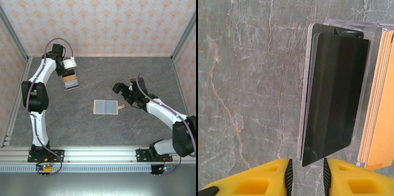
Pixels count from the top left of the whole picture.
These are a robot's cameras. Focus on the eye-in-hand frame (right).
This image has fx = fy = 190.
<question>Does the camera see the credit cards at (334, 100) from a shorter distance than the surface at (275, 60)?
A: No
B: Yes</question>
<answer>B</answer>
<question>Is the surface at (378, 151) more than 5.6 cm from where the picture was taken?
A: Yes
B: No</question>
<answer>A</answer>
<question>how far away is the surface at (393, 122) from the camera in this shot
A: 7.7 cm
B: 11.4 cm
C: 5.2 cm</question>
<answer>B</answer>
<question>How far into the scene is the surface at (373, 87), counting from the camera?
A: 6.0 cm
B: 11.2 cm</question>
<answer>B</answer>
<question>Tell me how far it is between the credit cards at (334, 100) and the surface at (378, 151).
A: 2.6 cm
B: 4.4 cm
C: 1.6 cm</question>
<answer>B</answer>
<question>How far back from the lens is the surface at (227, 9)?
A: 11.3 cm
B: 22.1 cm</question>
<answer>B</answer>
